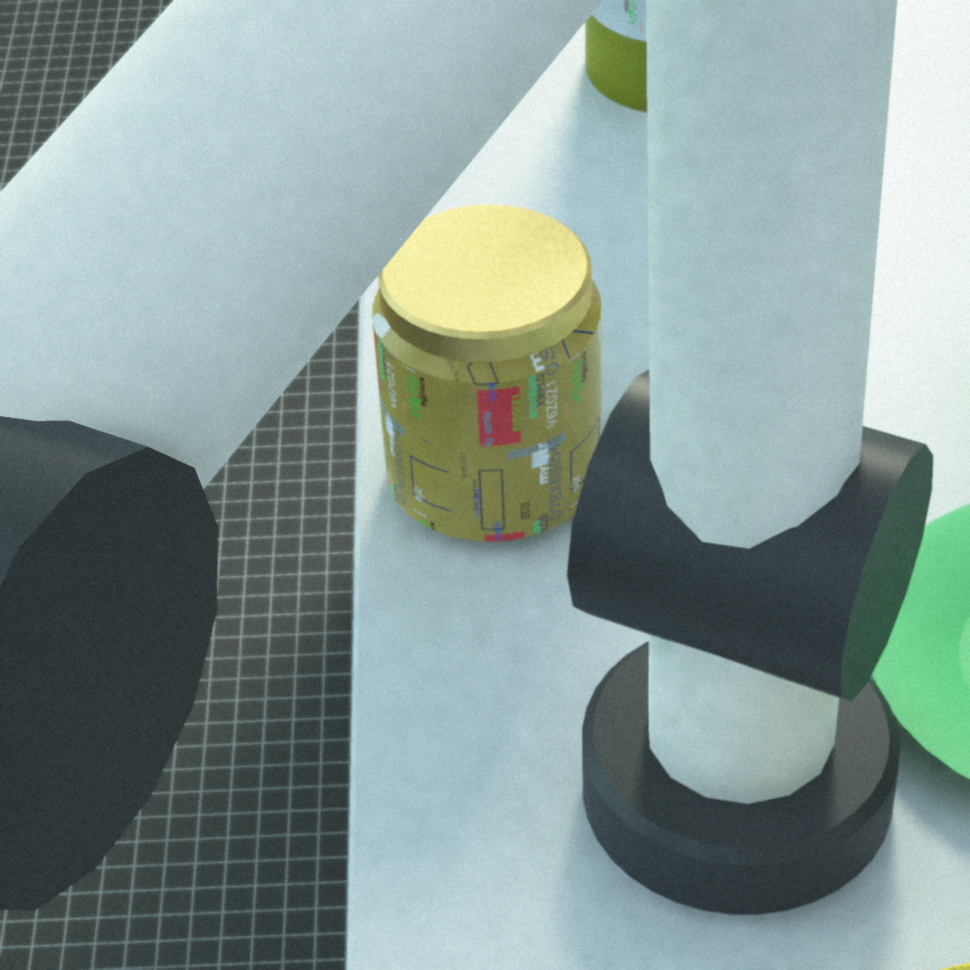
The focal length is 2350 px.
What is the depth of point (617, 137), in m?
1.118
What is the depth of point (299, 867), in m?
1.716
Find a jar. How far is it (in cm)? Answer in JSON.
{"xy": [489, 371], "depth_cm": 86.0}
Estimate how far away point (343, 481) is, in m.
2.011
